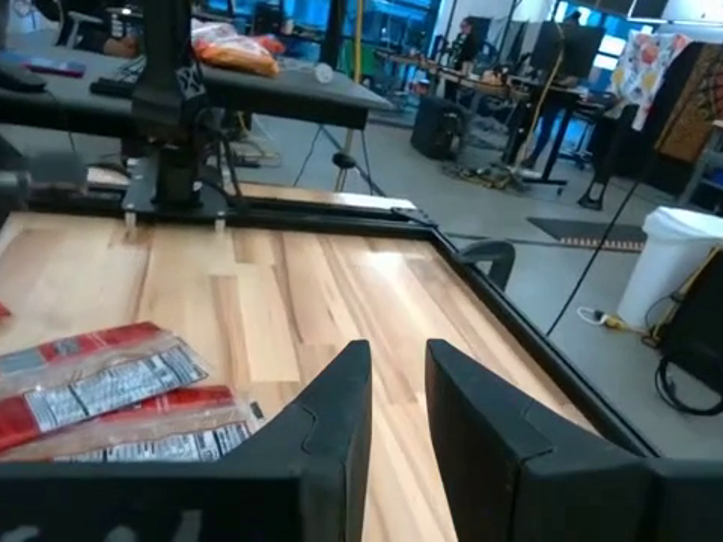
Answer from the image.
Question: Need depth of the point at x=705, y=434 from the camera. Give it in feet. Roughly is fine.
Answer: 6

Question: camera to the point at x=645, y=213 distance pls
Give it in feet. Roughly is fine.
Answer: 15

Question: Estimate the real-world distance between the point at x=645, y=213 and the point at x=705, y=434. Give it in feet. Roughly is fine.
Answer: 11

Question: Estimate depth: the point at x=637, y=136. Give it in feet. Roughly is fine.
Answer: 17

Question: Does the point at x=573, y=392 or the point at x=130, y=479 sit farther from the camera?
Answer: point at x=573, y=392

